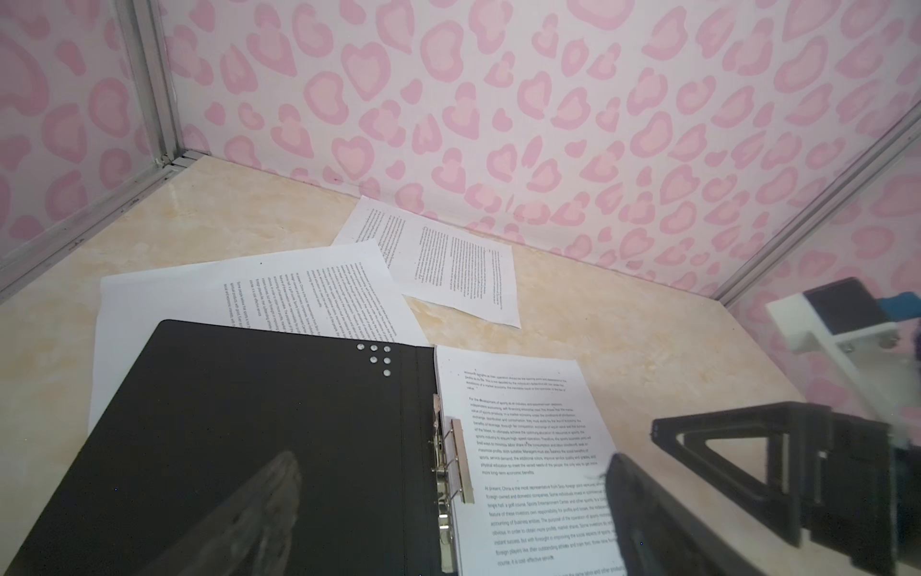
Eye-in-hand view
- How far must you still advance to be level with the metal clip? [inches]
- approximately 5.5in
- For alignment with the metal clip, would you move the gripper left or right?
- right
